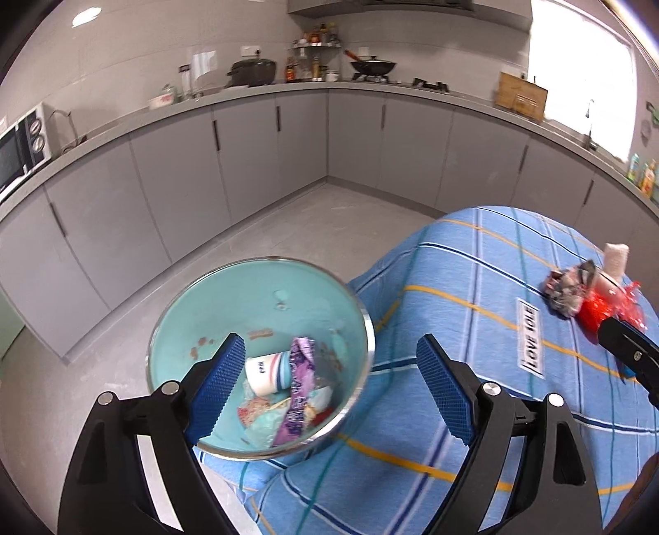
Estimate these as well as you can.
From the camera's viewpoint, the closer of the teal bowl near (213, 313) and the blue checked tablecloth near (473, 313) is the blue checked tablecloth.
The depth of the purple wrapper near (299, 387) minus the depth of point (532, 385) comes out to 15 cm.
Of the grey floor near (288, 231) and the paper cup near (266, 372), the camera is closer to the paper cup.
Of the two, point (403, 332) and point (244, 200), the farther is point (244, 200).
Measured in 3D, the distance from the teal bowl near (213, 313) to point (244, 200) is 112 cm.
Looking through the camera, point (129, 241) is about 81 cm away.
